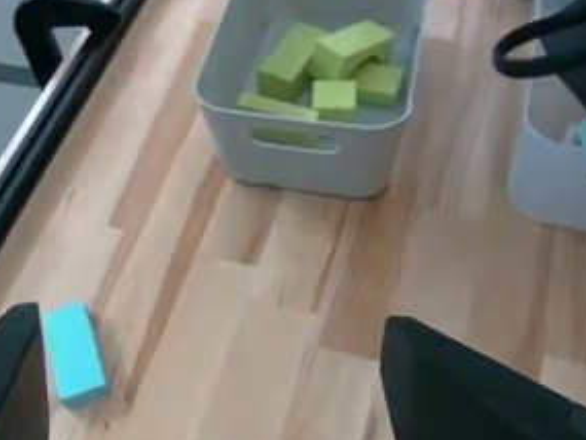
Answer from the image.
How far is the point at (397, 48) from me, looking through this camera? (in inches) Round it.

approx. 21 inches

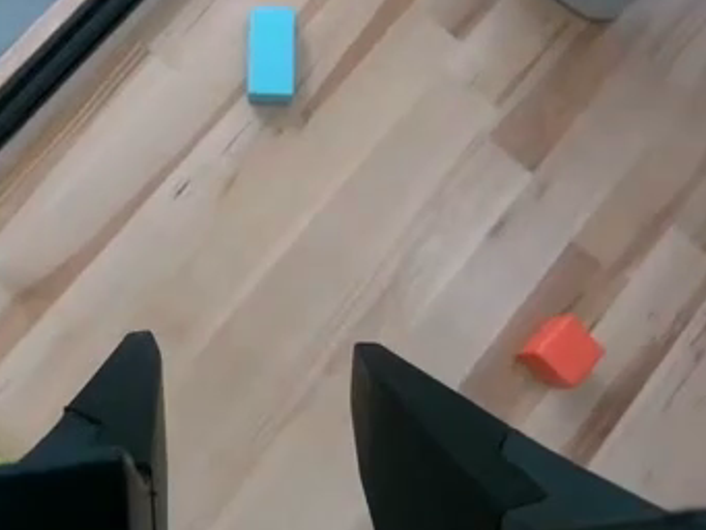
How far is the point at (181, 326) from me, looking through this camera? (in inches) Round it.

approx. 15 inches

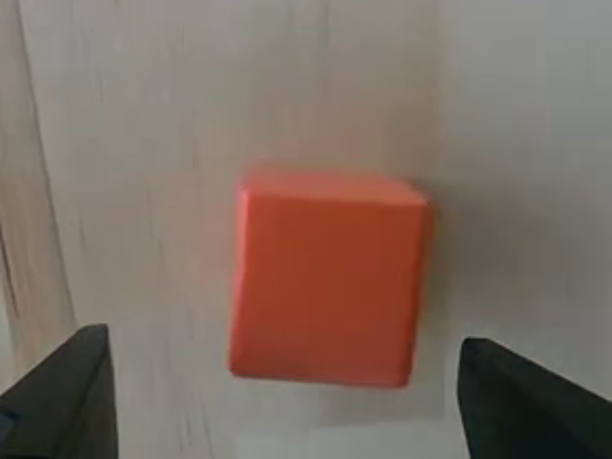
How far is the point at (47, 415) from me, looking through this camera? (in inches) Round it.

approx. 3 inches

